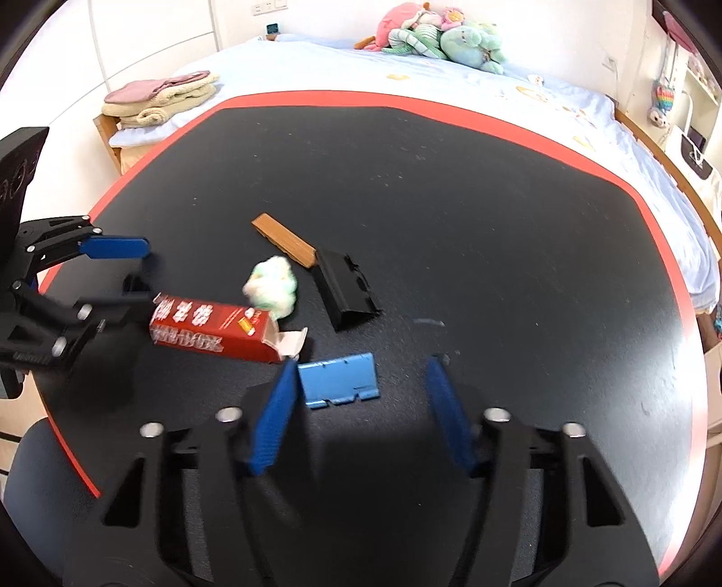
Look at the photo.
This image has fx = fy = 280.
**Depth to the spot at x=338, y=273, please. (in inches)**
It's about 5 inches away.

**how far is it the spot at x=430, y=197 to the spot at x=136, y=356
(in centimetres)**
They're about 22 centimetres apart.

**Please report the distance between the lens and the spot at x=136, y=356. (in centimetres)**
Roughly 12 centimetres.

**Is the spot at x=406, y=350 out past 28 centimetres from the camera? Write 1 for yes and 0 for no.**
0

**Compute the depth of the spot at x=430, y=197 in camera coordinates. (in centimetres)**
Close to 19 centimetres.

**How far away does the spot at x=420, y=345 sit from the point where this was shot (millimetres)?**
The camera is 129 millimetres from the spot at x=420, y=345.

